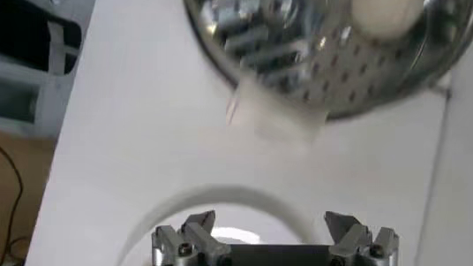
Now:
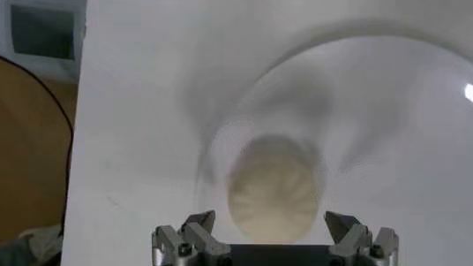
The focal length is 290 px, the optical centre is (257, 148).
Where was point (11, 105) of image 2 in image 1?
out of view
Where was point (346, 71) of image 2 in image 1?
[219, 203]
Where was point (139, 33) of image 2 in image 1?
[90, 171]
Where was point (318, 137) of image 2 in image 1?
hidden
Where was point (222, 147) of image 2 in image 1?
[137, 248]
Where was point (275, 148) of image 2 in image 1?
hidden
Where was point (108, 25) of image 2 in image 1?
[69, 165]
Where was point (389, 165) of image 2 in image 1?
hidden
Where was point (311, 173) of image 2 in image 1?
hidden
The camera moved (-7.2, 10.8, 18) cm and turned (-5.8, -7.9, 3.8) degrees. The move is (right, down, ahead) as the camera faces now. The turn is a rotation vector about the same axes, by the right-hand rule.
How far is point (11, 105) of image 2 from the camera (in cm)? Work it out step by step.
Same point in image 1: out of view, so can't triangulate
Depth by eye ≈ 106.5 cm
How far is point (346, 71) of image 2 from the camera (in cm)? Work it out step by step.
Same point in image 1: (219, 203)
Lens distortion: small
Without the rotation = (219, 203) rotated by (5.8, 7.9, -3.8) degrees = (262, 174)
Disparity in y = 174 - 71 = 103 px
Pixels from centre = 174 - 148 = 26 px
Depth = (focal length × move down - pixels from centre × move ahead) / disparity = (290 × 10.8 - 26 × 18) / 103 = (3132 - 468) / 103 = 2664 / 103 = 25.9 cm
